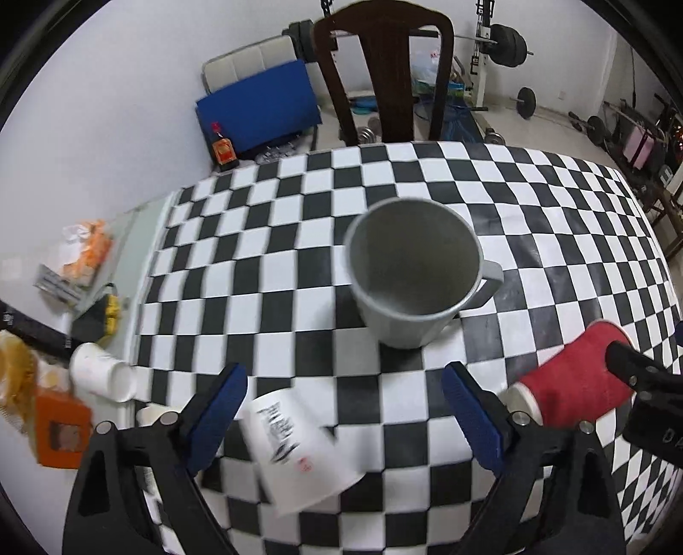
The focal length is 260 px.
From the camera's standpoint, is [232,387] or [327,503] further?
[327,503]

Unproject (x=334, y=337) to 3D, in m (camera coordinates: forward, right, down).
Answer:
(0.236, -0.008, 0.044)

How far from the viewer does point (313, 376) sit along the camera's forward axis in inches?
8.83

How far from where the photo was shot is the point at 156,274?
1.017ft

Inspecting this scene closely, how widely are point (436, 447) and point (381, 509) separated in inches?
2.94

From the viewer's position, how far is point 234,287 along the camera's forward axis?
27.7cm

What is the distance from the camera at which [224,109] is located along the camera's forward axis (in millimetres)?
737

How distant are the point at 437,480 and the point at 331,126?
6.168 ft

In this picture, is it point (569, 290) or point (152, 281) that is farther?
point (152, 281)

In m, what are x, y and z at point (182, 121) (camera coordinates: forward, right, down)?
(0.660, -0.572, -0.599)

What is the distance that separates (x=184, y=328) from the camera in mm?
267

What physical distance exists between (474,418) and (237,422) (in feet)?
0.722

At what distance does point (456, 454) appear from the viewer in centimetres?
17.6

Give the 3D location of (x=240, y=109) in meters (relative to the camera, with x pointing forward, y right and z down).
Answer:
(0.752, -0.384, -0.668)

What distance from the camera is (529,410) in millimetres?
137

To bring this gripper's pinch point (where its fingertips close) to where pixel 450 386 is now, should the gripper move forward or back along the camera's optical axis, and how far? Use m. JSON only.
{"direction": "back", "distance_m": 0.032}

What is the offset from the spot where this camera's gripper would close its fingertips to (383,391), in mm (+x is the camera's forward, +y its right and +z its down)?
(79, 35, 52)

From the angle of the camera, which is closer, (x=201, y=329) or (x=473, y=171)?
(x=201, y=329)

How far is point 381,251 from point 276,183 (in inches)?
8.61

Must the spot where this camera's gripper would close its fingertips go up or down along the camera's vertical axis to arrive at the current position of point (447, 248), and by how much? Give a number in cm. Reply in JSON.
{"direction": "up", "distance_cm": 6.3}

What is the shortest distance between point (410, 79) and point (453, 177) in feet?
1.900

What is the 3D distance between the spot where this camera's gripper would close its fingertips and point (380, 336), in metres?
0.085

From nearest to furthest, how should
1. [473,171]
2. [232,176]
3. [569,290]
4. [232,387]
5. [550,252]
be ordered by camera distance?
[232,387], [569,290], [550,252], [473,171], [232,176]

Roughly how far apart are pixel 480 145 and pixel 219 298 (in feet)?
1.369

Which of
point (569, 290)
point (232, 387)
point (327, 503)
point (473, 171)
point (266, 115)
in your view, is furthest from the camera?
point (266, 115)

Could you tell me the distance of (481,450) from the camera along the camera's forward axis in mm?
66

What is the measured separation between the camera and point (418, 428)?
19.2 centimetres
